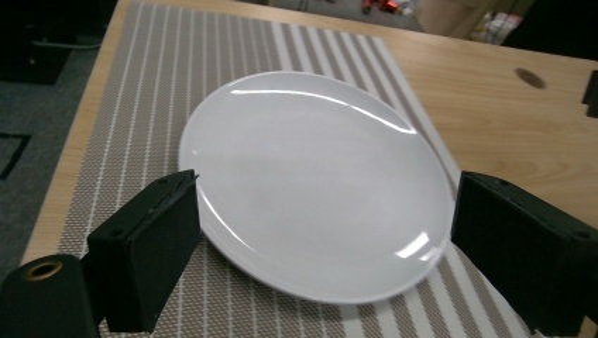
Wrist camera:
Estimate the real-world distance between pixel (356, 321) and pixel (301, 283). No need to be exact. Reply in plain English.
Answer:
The 3D distance between pixel (356, 321) and pixel (301, 283) comes to 4 centimeters.
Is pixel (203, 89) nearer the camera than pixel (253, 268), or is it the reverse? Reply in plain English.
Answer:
Of pixel (203, 89) and pixel (253, 268), the one in front from the camera's view is pixel (253, 268).
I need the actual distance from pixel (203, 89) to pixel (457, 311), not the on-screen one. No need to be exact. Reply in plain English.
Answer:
distance from pixel (203, 89) to pixel (457, 311) is roughly 25 centimeters
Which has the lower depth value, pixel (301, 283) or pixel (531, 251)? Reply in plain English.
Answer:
Of pixel (531, 251) and pixel (301, 283), the one nearer the lens is pixel (531, 251).
